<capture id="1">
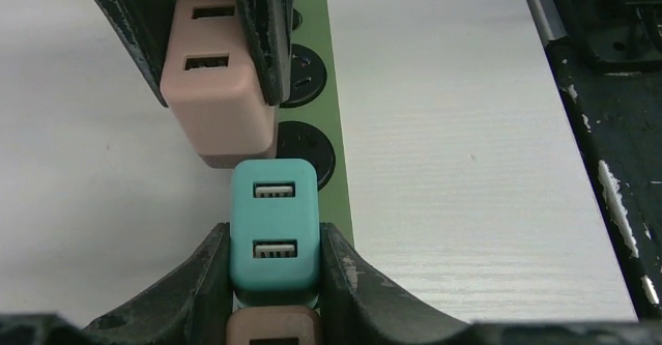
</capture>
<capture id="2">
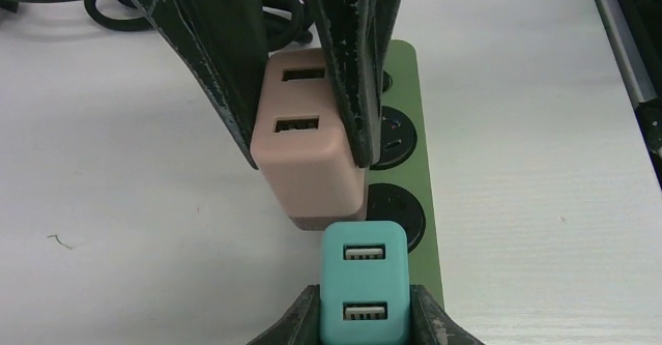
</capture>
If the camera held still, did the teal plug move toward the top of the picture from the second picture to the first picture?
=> Yes
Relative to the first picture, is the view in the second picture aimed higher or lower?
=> Higher
